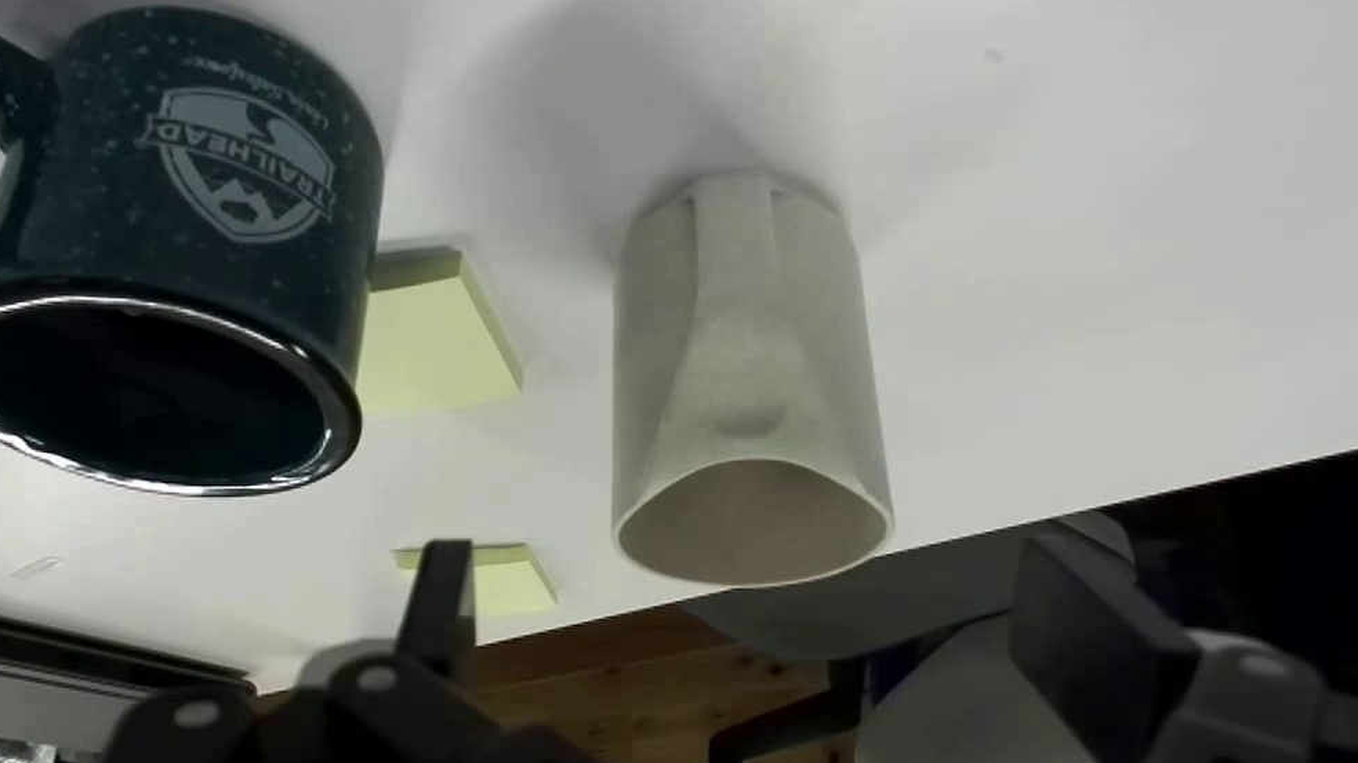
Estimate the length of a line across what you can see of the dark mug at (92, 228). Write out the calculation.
Physical size ≈ 11.9 cm
Edges: (70, 469), (112, 14)
Apparent size = √((112 − 70)² + (469 − 14)²) = 457 px
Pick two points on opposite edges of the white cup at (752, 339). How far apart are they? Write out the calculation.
Physical size ≈ 12.9 cm
Edges: (752, 173), (752, 585)
Apparent size = 585 − 173 = 412 px
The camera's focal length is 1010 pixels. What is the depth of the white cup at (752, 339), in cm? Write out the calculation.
Distance from the camera = focal length × physical size ÷ apparent size = 1010 × 12.9 ÷ 412 = 31.6 cm
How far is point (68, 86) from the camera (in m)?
0.241
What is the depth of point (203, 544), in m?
0.568
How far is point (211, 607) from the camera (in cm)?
66.2
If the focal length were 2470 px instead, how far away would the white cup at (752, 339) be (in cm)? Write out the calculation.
Distance from the camera = focal length × physical size ÷ apparent size = 2470 × 12.9 ÷ 412 = 77.3 cm
